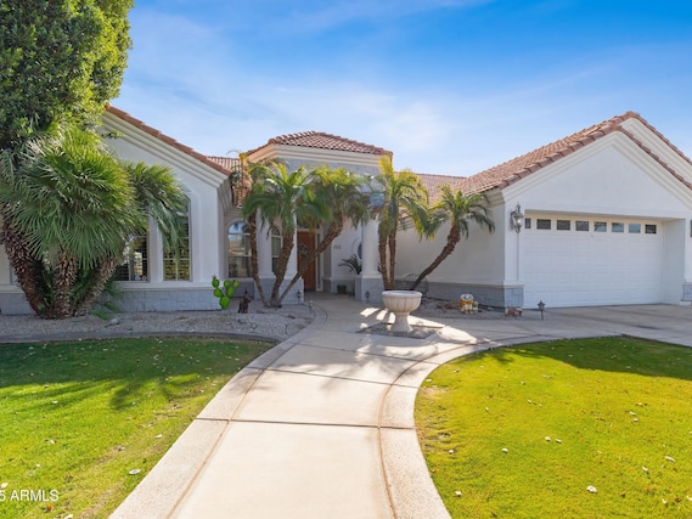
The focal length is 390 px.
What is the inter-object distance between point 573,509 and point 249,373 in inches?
165

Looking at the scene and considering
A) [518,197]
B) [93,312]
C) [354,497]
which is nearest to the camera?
[354,497]

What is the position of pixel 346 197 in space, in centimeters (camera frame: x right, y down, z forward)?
(1, -186, 1163)

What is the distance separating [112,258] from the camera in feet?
31.9

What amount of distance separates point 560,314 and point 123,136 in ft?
45.1

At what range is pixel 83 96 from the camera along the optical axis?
29.0 feet

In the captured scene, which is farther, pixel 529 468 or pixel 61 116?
pixel 61 116

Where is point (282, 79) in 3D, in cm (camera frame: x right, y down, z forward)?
(-177, -508, 1104)

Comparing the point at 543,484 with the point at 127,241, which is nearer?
the point at 543,484

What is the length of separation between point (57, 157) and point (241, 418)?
289 inches

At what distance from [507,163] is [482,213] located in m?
4.83

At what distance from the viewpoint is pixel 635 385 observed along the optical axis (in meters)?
5.24

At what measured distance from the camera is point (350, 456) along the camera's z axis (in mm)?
3341

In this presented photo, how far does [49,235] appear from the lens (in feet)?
27.1

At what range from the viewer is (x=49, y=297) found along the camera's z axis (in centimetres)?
961

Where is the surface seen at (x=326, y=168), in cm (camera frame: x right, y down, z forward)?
(-56, -268, 1144)

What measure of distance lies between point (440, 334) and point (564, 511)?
6020mm

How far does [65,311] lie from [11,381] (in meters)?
4.36

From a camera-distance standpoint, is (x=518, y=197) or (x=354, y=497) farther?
(x=518, y=197)

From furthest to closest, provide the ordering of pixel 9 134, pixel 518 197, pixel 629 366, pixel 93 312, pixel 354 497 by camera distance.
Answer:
pixel 518 197, pixel 93 312, pixel 9 134, pixel 629 366, pixel 354 497

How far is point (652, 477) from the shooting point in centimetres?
302

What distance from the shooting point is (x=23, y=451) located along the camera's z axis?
11.6ft

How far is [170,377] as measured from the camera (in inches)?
223
